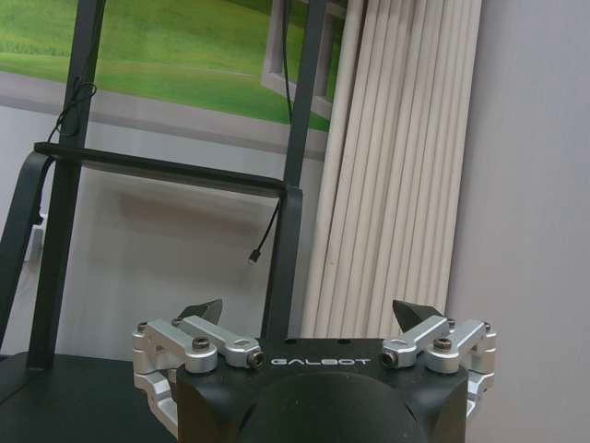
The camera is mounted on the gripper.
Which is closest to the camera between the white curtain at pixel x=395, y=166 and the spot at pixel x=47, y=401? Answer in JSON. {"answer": "spot at pixel x=47, y=401"}
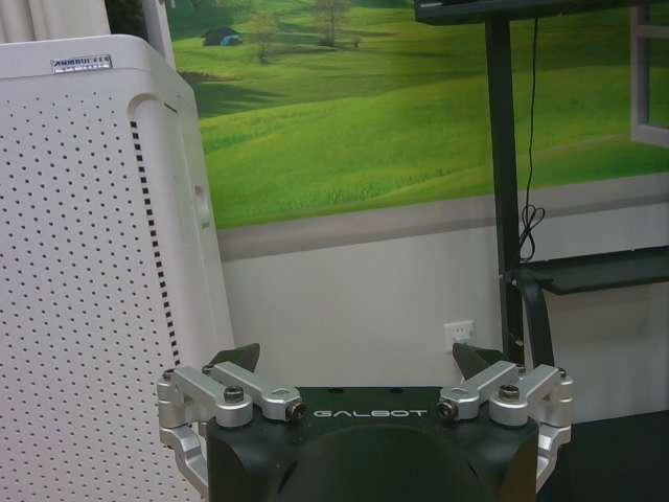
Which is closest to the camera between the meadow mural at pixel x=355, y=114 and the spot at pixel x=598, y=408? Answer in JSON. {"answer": "meadow mural at pixel x=355, y=114"}
